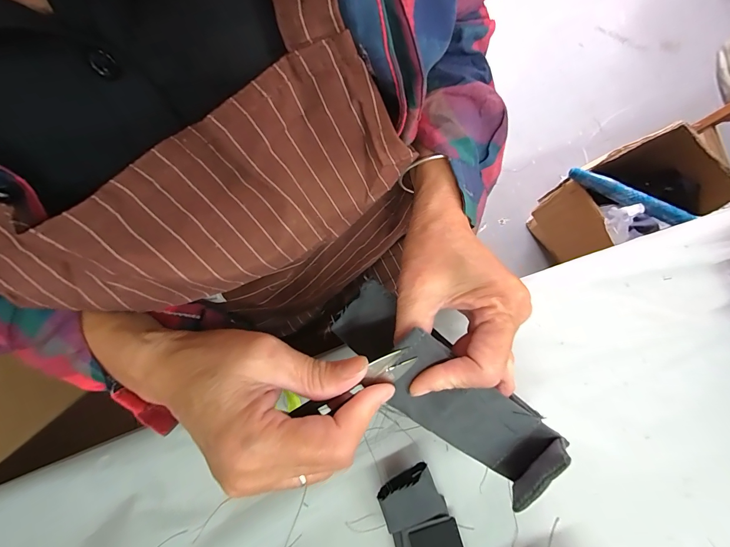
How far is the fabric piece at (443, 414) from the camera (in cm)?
20.1
